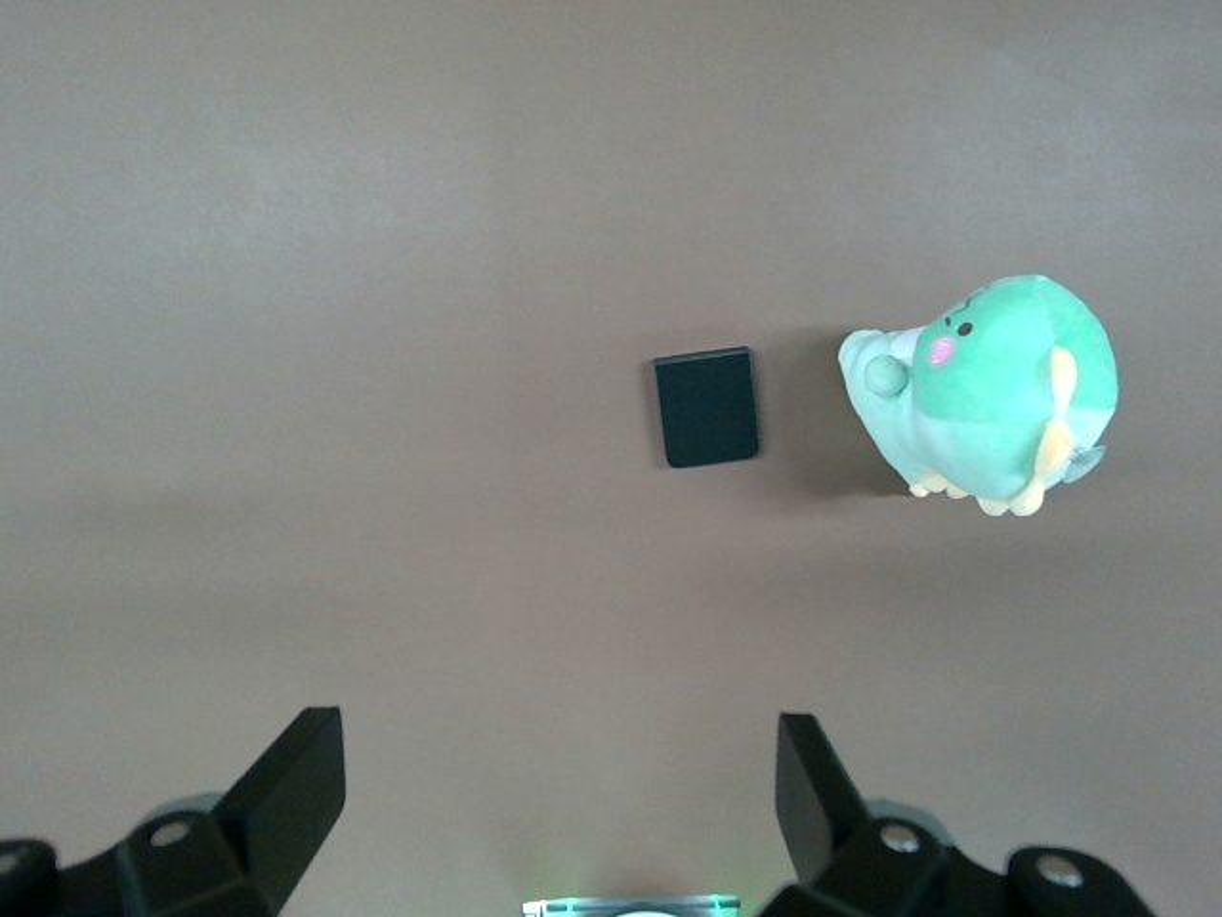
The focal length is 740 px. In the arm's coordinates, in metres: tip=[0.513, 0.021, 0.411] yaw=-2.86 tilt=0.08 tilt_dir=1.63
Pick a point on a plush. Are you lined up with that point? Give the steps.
Plush: at (984, 394)
Going straight down, the gripper lands at: (605, 436)
Error right in the picture ≈ 0.208 m
Error up in the picture ≈ 0.047 m
Picture right, in the arm's axes = (cos(yaw), sin(yaw)) = (cos(-2.86), sin(-2.86)) = (-0.961, -0.278)
Picture up, in the arm's axes = (-sin(yaw), cos(yaw)) = (0.278, -0.961)
Move = error right * picture right + error up * picture up = 0.208 * (-0.961, -0.278) + 0.047 * (0.278, -0.961) = (-0.187, -0.103) m
Goal = tip + move = (0.513, 0.021) + (-0.187, -0.103) = (0.326, -0.082) m
Length of the move = sqrt((-0.187)^2 + (-0.103)^2) = 0.213 m
Lined up (within 0.02 m)? 0.213 >= 0.02, so no
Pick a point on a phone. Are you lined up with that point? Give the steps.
Phone: at (707, 405)
Going straight down, the gripper lands at: (605, 436)
Error right in the picture ≈ 0.079 m
Error up in the picture ≈ 0.023 m
Picture right, in the arm's axes = (cos(yaw), sin(yaw)) = (cos(-2.86), sin(-2.86)) = (-0.961, -0.278)
Picture up, in the arm's axes = (-sin(yaw), cos(yaw)) = (0.278, -0.961)
Move = error right * picture right + error up * picture up = 0.079 * (-0.961, -0.278) + 0.023 * (0.278, -0.961) = (-0.070, -0.044) m
Goal = tip + move = (0.513, 0.021) + (-0.070, -0.044) = (0.443, -0.023) m
Length of the move = sqrt((-0.070)^2 + (-0.044)^2) = 0.083 m
Lined up (within 0.02 m)? 0.083 >= 0.02, so no
